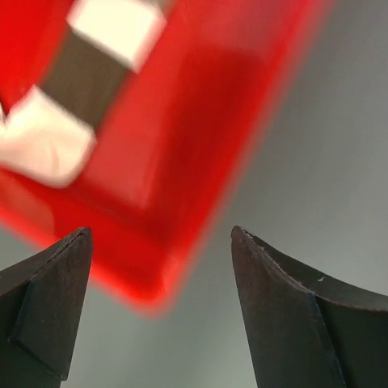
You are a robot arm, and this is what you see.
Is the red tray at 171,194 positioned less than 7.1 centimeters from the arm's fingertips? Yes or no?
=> No
